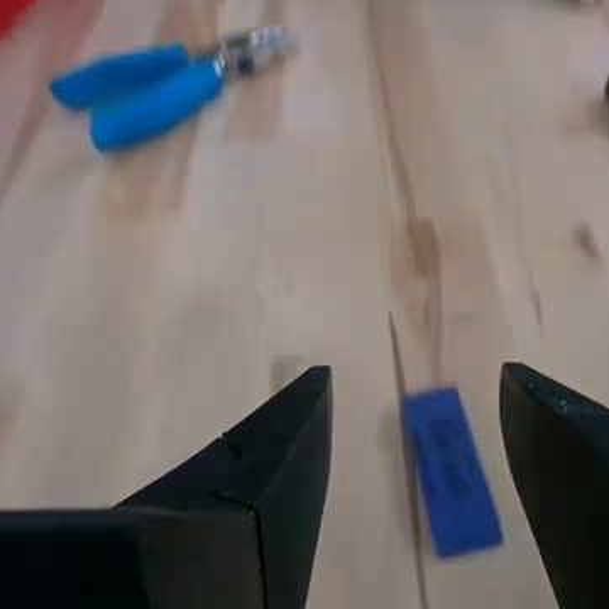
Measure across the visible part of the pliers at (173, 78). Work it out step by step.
Physical span ≈ 12.4 cm
Edges: (91, 113), (288, 31)
Span in the image = sqrt((288 - 91)^2 + (113 - 31)^2) = 213 px
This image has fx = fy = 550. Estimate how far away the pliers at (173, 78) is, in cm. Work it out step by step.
Depth = focal length * physical span / span in the image = 550 * 12.4 / 213 = 32.0 cm
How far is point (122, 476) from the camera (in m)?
0.177
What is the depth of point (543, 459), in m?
0.090
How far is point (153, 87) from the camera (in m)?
0.307
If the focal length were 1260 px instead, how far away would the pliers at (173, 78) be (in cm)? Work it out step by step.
Depth = focal length * physical span / span in the image = 1260 * 12.4 / 213 = 73.4 cm
